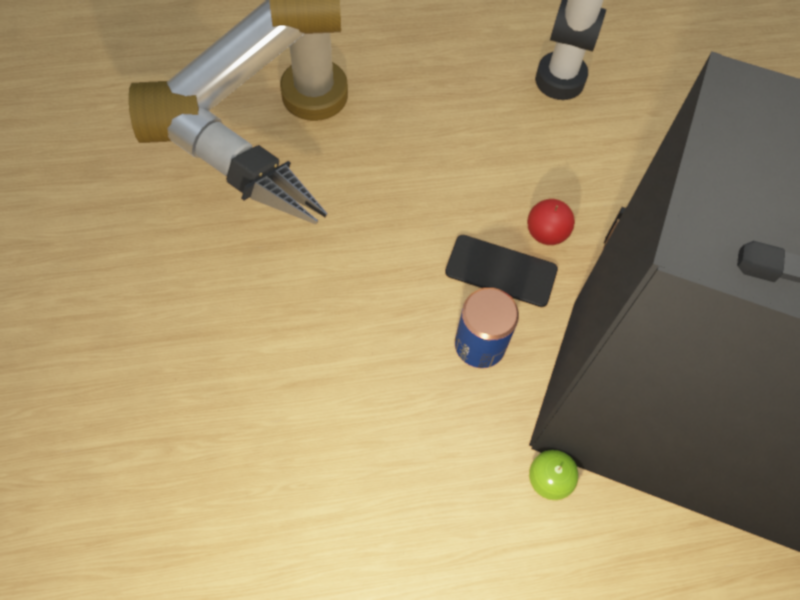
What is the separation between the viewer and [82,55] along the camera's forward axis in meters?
1.29

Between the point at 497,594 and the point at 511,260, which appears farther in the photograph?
the point at 511,260

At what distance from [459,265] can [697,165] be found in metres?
0.54

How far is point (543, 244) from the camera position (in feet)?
3.74

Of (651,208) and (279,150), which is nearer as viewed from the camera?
(651,208)

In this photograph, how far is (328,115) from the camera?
1.24 metres

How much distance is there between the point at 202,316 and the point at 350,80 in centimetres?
48.7

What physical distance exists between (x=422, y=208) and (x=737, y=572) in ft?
2.16

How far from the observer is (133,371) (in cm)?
104.2

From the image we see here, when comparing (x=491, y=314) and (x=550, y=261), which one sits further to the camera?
(x=550, y=261)

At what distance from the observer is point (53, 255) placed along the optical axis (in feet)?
3.67

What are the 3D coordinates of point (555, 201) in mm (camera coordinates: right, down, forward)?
(229, -145, 1118)

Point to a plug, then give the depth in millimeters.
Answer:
(768,262), 553 millimeters

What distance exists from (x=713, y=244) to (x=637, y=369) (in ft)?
0.56

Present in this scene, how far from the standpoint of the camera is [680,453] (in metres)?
0.84

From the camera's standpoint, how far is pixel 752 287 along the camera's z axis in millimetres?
562

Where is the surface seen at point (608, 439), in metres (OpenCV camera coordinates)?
(0.243, 0.162, 0.883)

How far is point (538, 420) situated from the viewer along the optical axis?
1.00 meters
